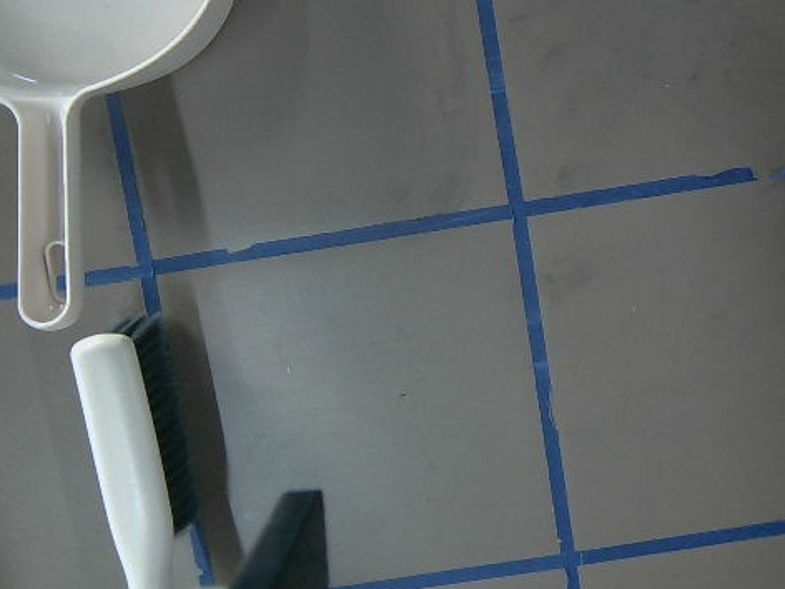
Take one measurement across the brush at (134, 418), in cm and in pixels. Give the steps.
True span: about 15.9 cm
Edges: (114, 328), (171, 582)
Span in pixels = sqrt((171 - 114)^2 + (582 - 328)^2) = 260 px
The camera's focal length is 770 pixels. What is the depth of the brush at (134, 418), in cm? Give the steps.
Distance from the camera = focal length * true span / span in pixels = 770 * 15.9 / 260 = 47.1 cm
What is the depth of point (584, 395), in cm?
51.0
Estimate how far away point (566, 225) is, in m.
0.50
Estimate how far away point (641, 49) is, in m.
0.49
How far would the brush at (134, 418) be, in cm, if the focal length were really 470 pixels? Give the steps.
Distance from the camera = focal length * true span / span in pixels = 470 * 15.9 / 260 = 28.7 cm
